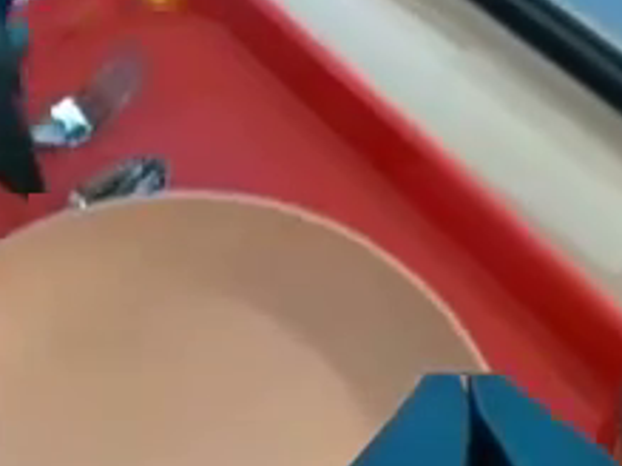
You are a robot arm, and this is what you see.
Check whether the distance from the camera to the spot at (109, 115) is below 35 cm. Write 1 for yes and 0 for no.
0
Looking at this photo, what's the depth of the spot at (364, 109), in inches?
17.7 in.
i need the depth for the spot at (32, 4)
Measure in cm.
47.2 cm.
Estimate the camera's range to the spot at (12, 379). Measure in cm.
37.5 cm.
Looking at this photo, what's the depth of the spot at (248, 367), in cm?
38.5 cm.
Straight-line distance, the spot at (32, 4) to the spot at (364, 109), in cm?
17.4 cm.
